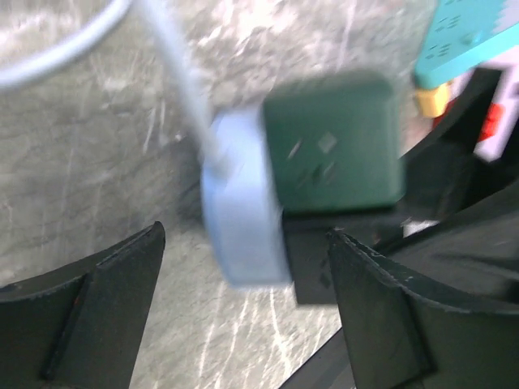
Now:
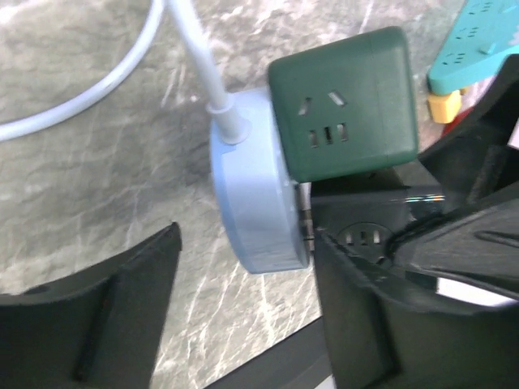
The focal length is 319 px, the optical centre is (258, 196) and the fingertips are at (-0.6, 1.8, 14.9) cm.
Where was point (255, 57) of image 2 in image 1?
[240, 81]
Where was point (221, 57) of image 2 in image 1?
[203, 87]
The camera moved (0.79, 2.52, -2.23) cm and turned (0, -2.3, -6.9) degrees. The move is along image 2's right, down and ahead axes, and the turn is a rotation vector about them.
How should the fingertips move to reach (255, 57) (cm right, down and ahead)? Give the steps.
Match in image 1: (240, 81)
Lens distortion: small
Without the rotation = (240, 81) rotated by (0, 2.3, 6.9) degrees = (267, 81)
Disparity in y = 81 − 57 = 24 px
Pixels from centre = 81 − 196 = -115 px
Depth = (focal length × move down − pixels from centre × move ahead) ÷ disparity = (319 × 2.52 − (-115) × (-2.23)) ÷ 24 = (803.88 − 256.45) ÷ 24 = 547.43 ÷ 24 = 22.8 cm
Right of the camera = (x − centre x) × depth ÷ focal length = (255 − 258) × 22.8 ÷ 319 = -0.2 cm
Down from the camera = (y − centre y) × depth ÷ focal length = (57 − 196) × 22.8 ÷ 319 = -9.9 cm
From the fingertips = (right, down, depth) − fingertips = (-0.2, -9.9, 22.8) − (-0.6, 1.8, 14.9) = (0.4, -11.7, 7.9) cm
Would the fingertips close on that exact spot? no
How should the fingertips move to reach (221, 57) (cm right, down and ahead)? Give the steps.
Match in image 1: (203, 87)
Lens distortion: small
Without the rotation = (203, 87) rotated by (0, 2.3, 6.9) degrees = (229, 83)
Disparity in y = 83 − 57 = 26 px
Pixels from centre = 83 − 196 = -113 px
Depth = (focal length × move down − pixels from centre × move ahead) ÷ disparity = (319 × 2.52 − (-113) × (-2.23)) ÷ 26 = (803.88 − 251.99) ÷ 26 = 551.89 ÷ 26 = 21.2 cm
Right of the camera = (x − centre x) × depth ÷ focal length = (221 − 258) × 21.2 ÷ 319 = -2.5 cm
Down from the camera = (y − centre y) × depth ÷ focal length = (57 − 196) × 21.2 ÷ 319 = -9.2 cm
From the fingertips = (right, down, depth) − fingertips = (-2.5, -9.2, 21.2) − (-0.6, 1.8, 14.9) = (-1.9, -11.0, 6.3) cm
Would the fingertips close on that exact spot? no
